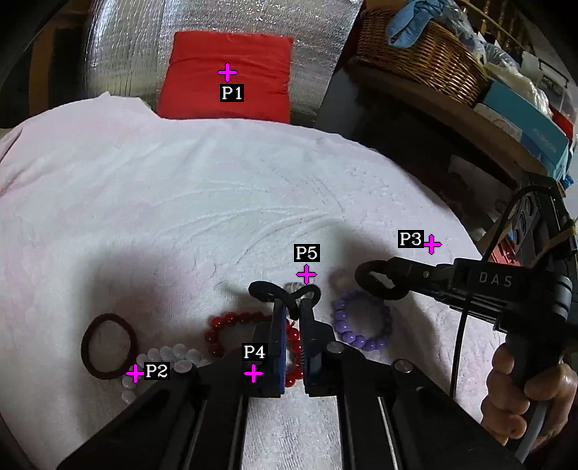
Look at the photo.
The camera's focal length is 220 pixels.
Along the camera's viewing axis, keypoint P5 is 183 mm out.
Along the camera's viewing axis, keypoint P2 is 97 mm out.
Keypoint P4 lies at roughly 72 mm from the camera.
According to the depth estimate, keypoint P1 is 472 mm from the camera.
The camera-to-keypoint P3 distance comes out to 289 mm.
